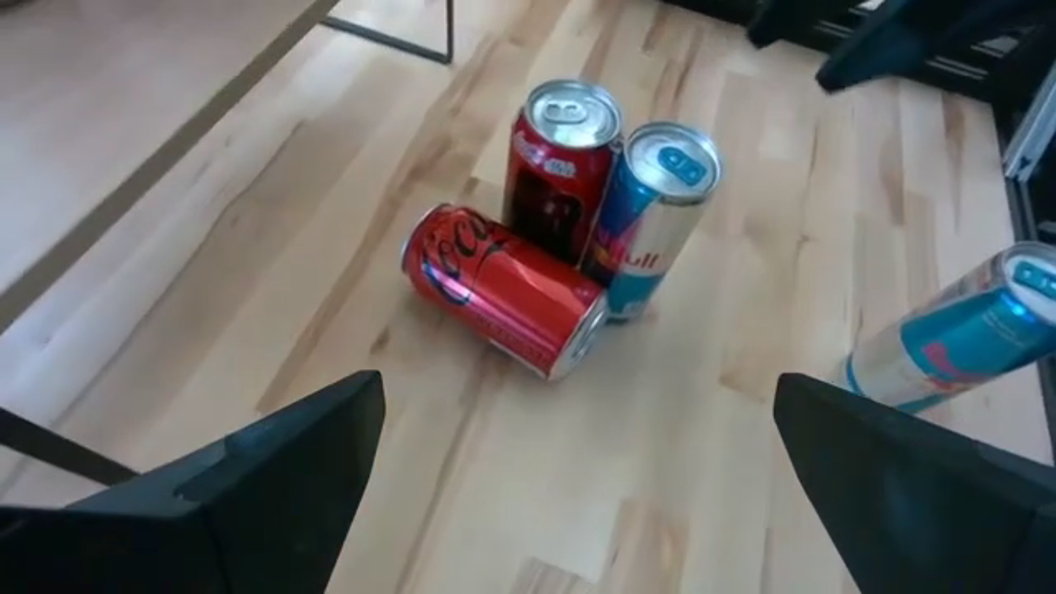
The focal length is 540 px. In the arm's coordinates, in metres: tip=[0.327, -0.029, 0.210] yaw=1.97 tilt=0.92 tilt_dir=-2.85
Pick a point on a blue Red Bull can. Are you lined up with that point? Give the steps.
Blue Red Bull can: pixel (980, 330)
Where the gripper would land if lowered straight down: (495, 547)
Error right in the image: about 0.232 m
Error up in the image: about 0.090 m
Image right, in the arm's axes = (cos(yaw), sin(yaw)) = (cos(1.97), sin(1.97)) = (-0.389, 0.921)
Image up, in the arm's axes = (-sin(yaw), cos(yaw)) = (-0.921, -0.389)
Move = error right * image right + error up * image up = 0.232 * (-0.389, 0.921) + 0.090 * (-0.921, -0.389) = (-0.173, 0.179) m
Target = tip + move = (0.327, -0.029) + (-0.173, 0.179) = (0.154, 0.150) m
Length of the move = sqrt((-0.173)^2 + 0.179^2) = 0.249 m
Lined up (within 0.02 m)? 0.249 >= 0.02, so no
